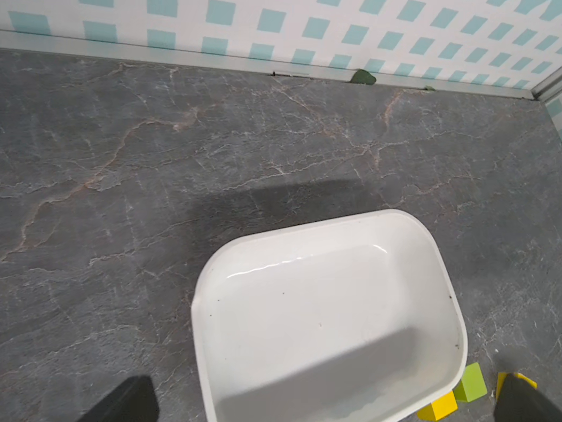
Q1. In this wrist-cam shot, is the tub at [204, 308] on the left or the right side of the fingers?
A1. Left.

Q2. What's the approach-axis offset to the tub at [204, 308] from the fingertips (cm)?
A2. Roughly 14.4 cm.

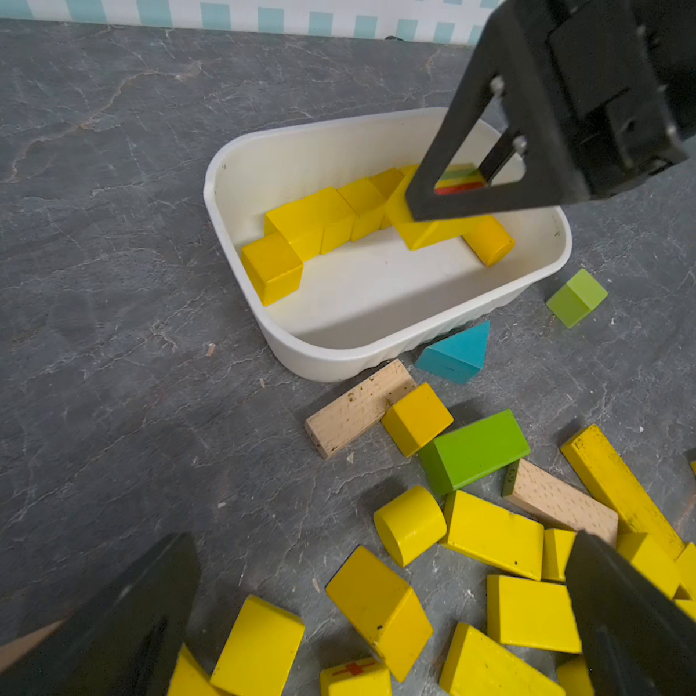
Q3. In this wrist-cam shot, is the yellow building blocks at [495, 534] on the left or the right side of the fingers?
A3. Right.

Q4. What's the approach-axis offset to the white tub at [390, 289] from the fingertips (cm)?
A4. Roughly 22.5 cm.

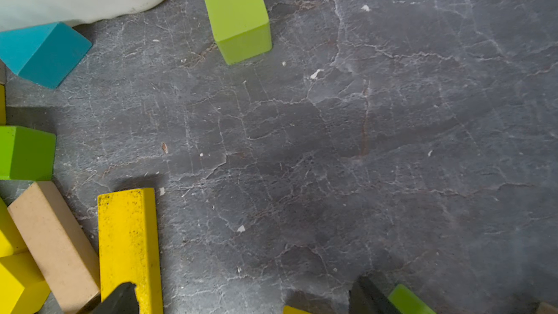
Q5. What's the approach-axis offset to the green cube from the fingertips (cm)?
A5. Roughly 9.9 cm.

